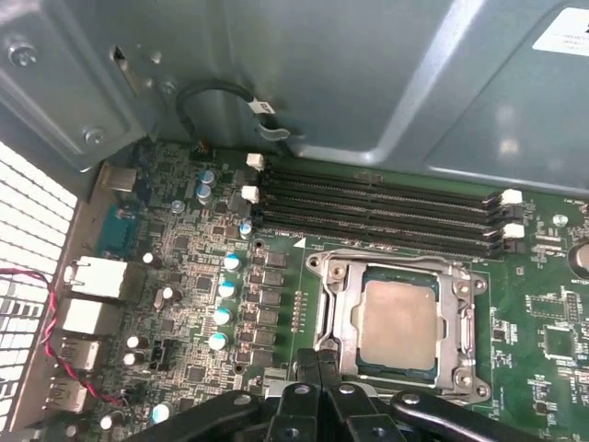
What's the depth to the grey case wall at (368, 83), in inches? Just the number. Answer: 6.4
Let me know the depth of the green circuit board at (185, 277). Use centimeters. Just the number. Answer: 19.8
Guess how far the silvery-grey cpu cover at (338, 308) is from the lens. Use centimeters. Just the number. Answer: 19.2
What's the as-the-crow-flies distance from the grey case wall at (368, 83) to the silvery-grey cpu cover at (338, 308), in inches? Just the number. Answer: 4.4
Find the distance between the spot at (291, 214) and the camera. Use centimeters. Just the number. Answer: 21.2
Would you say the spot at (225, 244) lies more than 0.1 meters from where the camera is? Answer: yes
